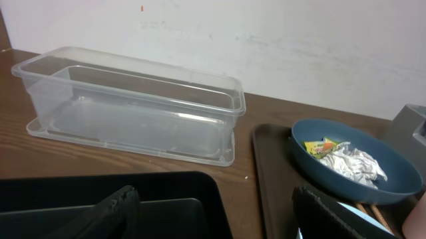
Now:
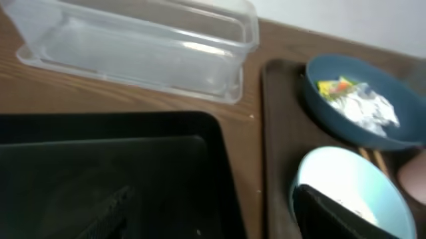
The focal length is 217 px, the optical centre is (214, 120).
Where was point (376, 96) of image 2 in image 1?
[360, 153]
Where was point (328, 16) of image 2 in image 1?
[304, 88]
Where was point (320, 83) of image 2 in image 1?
[306, 143]
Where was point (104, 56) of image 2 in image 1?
[107, 125]
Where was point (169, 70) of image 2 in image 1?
[166, 137]
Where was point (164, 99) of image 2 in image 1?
[161, 164]
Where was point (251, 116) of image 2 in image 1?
[246, 177]
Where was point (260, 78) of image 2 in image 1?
[251, 141]
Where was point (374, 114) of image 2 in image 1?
[361, 169]
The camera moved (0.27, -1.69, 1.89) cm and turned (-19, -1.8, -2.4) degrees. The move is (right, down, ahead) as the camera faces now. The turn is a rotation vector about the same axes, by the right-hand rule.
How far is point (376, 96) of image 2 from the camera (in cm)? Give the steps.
Match in image 1: (360, 153)
Lens distortion: small
Corrected for the turn = (360, 153) rotated by (19, 1.8, 2.4) degrees = (370, 87)
Disparity in y = 87 - 96 = -9 px, too small to triangulate
Depth by eye ≈ 34.1 cm
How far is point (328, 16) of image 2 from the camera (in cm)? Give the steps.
Match in image 1: (304, 88)
Lens distortion: small
Corrected for the turn = (304, 88) rotated by (19, 1.8, 2.4) degrees = (326, 11)
Disparity in y = 11 - 16 = -5 px, too small to triangulate
Depth by eye ≈ 51.8 cm
